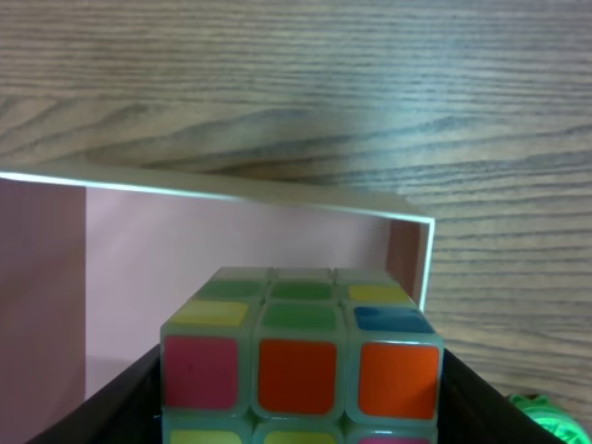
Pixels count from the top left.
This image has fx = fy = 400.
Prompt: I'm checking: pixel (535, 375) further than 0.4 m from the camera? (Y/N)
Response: N

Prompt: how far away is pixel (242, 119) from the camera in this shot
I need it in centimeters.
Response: 23.0 cm

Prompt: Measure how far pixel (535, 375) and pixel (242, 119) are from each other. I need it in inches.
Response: 9.0 in

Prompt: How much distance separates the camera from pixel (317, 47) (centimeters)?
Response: 22.0 cm

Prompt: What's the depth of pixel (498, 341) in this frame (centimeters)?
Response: 23.5 cm

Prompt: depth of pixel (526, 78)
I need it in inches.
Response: 8.3 in

